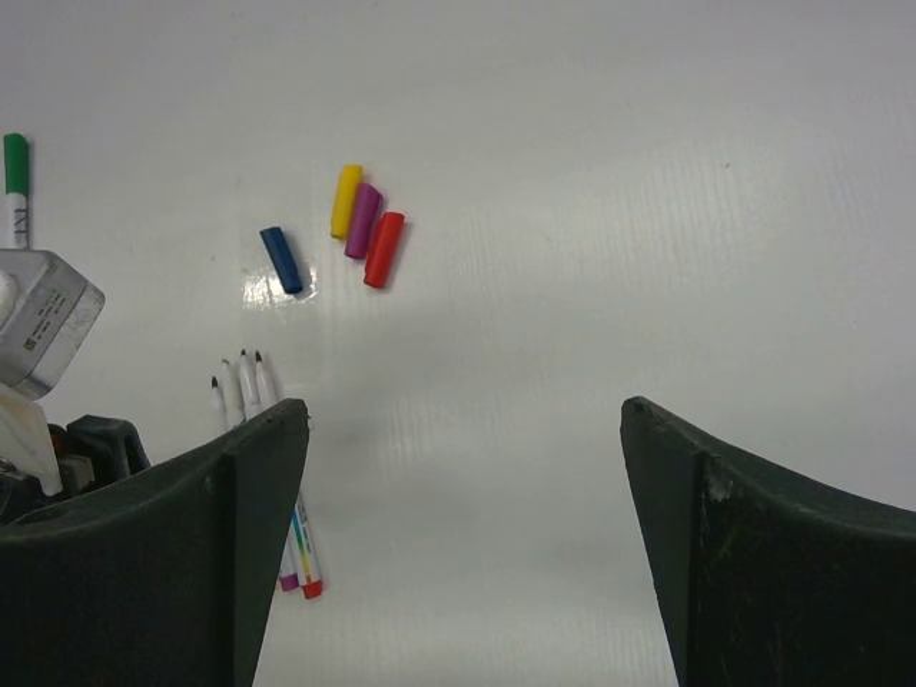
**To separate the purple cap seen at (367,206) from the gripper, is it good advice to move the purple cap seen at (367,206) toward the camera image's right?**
No

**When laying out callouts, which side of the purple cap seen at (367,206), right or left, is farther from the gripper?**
Left

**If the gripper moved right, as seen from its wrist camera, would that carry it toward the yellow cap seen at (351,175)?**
No

